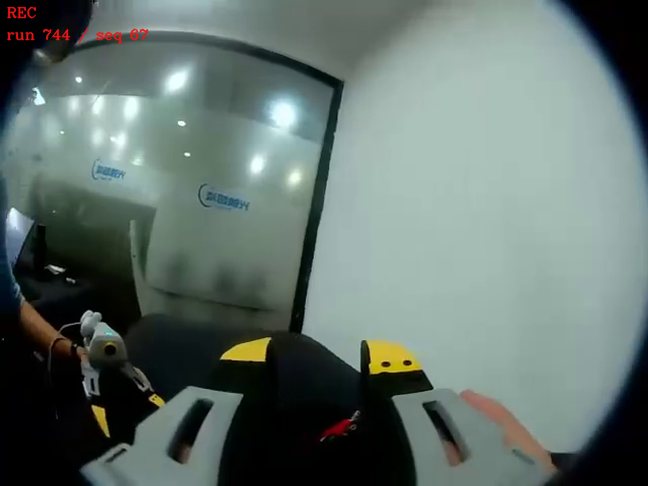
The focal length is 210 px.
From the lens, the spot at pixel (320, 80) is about 115.6 cm away.
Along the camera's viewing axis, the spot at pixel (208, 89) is 81.8 cm out.
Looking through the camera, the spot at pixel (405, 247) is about 54.7 cm away.
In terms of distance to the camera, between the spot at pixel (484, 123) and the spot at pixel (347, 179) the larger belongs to the spot at pixel (347, 179).
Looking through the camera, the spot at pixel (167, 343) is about 44.0 cm away.
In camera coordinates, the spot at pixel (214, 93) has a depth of 83.7 cm.
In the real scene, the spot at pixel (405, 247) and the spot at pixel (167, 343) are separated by 72.4 cm, point to point.
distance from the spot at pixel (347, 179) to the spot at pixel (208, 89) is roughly 91.7 cm
